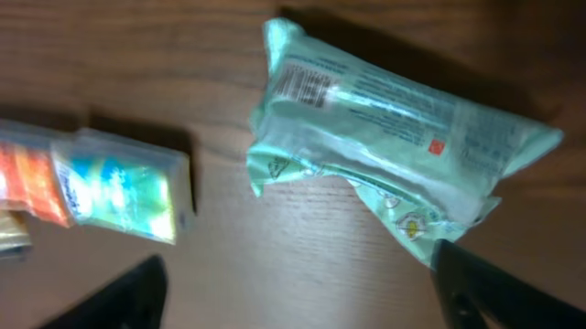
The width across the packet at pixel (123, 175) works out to 7.6 cm.
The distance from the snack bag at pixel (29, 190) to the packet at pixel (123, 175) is 7.5 cm.
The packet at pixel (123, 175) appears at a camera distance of 16.3 cm.
